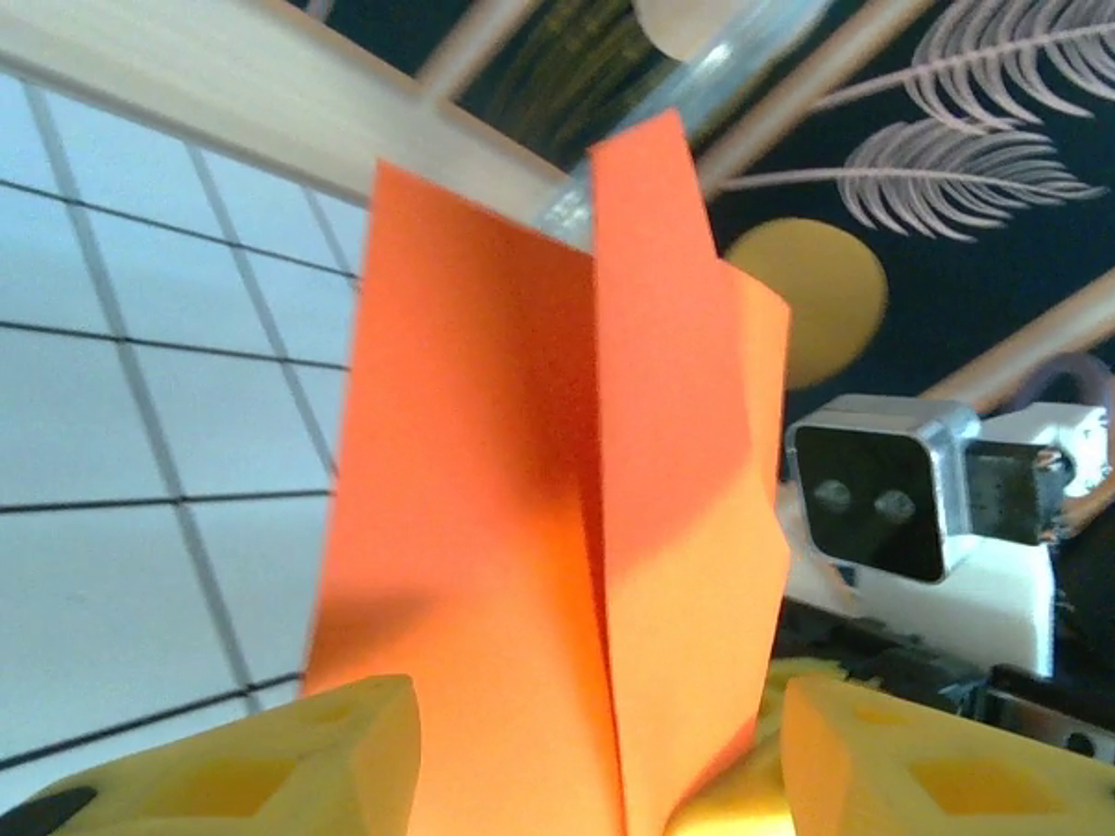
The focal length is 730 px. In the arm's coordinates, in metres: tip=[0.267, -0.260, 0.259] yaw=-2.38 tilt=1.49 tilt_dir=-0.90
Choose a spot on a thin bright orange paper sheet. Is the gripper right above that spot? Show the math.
Thin bright orange paper sheet: pixel (560, 552)
Spot straight below the gripper: below the image
Gap right in the image: about 0.001 m
Gap up in the image: about 0.038 m
Image right, in the arm's axes = (cos(yaw), sin(yaw)) = (cos(-2.38), sin(-2.38)) = (-0.724, -0.690)
Image up, in the arm's axes = (-sin(yaw), cos(yaw)) = (0.690, -0.724)
Move = gap right * image right + gap up * image up = 0.001 * (-0.724, -0.690) + 0.038 * (0.690, -0.724) = (0.025, -0.028) m
Target = tip + move = (0.267, -0.260) + (0.025, -0.028) = (0.292, -0.288) m
Distance to move = sqrt(0.025^2 + (-0.028)^2) = 0.038 m
Lined up (within 0.02 m)? 0.038 >= 0.02, so no
